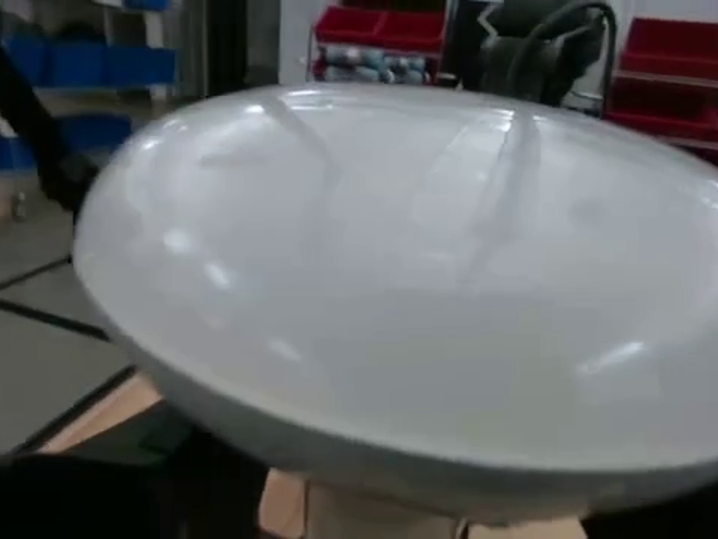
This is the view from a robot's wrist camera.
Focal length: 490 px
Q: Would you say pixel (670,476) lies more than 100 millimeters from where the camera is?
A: nope
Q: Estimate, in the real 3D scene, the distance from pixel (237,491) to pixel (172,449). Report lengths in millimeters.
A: 21 millimeters
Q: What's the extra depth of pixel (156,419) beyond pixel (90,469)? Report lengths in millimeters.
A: 25 millimeters
